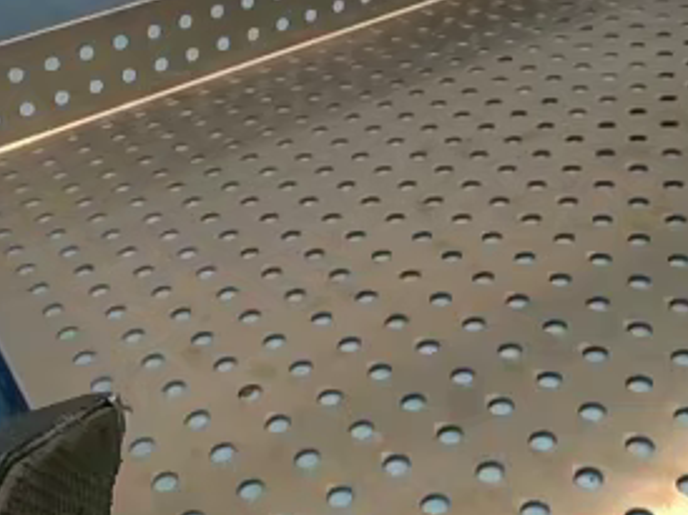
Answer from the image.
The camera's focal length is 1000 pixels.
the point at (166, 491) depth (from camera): 23.4 centimeters
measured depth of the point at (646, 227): 30.3 centimeters
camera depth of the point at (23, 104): 42.0 centimeters
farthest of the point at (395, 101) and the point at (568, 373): The point at (395, 101)
